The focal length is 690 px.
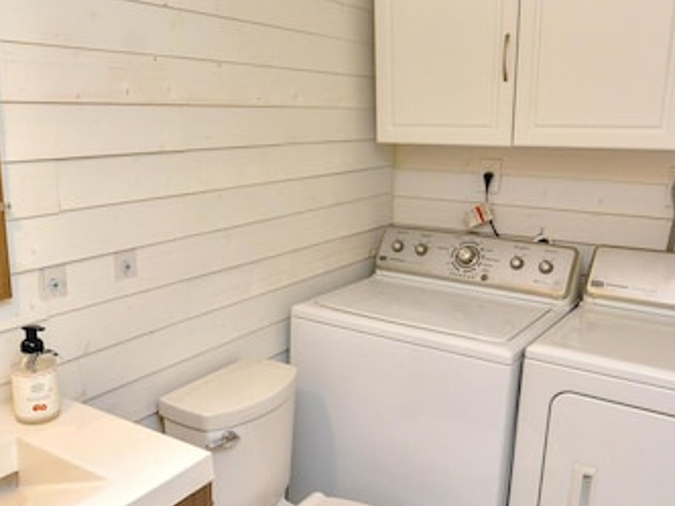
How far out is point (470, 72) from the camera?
7.48 ft

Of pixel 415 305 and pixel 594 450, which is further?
pixel 415 305

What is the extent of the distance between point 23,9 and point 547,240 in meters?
1.83

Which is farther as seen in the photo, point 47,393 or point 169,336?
point 169,336

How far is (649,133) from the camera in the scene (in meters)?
2.07

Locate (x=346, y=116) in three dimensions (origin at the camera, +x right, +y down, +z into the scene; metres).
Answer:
(0.03, -0.47, 2.45)

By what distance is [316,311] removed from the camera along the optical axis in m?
2.17

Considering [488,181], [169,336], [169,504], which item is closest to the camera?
[169,504]

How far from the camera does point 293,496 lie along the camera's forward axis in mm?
2329

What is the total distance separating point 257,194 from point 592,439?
3.70 feet

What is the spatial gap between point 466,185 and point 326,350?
0.91m

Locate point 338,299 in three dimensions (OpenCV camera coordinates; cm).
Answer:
(0, 16, 229)

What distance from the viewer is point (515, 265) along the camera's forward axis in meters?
2.39

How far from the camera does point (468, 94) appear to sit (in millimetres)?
2300

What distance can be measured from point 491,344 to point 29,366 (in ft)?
3.87

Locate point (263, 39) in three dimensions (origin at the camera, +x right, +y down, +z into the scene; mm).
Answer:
(-217, -607, 2000)

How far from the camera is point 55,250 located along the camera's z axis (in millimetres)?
1447

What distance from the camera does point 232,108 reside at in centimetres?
191

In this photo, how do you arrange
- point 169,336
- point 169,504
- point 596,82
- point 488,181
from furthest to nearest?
point 488,181 > point 596,82 > point 169,336 > point 169,504

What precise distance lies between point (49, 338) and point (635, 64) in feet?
5.65

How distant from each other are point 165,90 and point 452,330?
40.2 inches

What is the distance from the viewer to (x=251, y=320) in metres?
2.09

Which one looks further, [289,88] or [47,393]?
[289,88]
